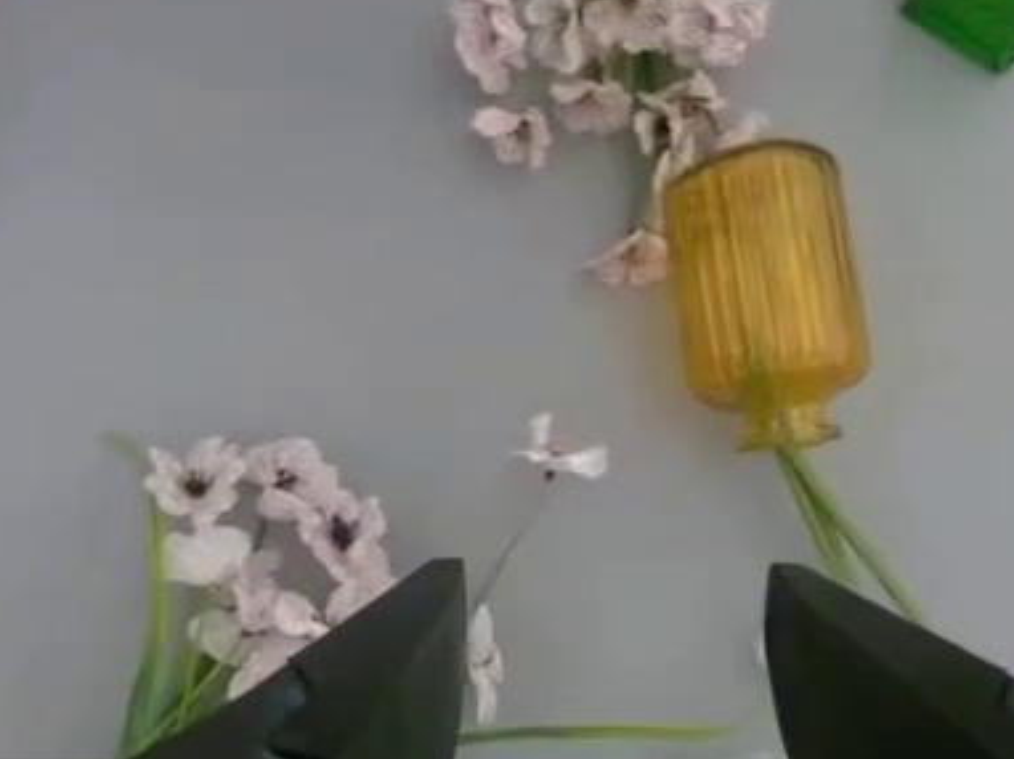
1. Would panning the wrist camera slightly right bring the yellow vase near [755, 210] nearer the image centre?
yes
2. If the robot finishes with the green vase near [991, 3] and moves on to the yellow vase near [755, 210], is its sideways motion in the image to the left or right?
left
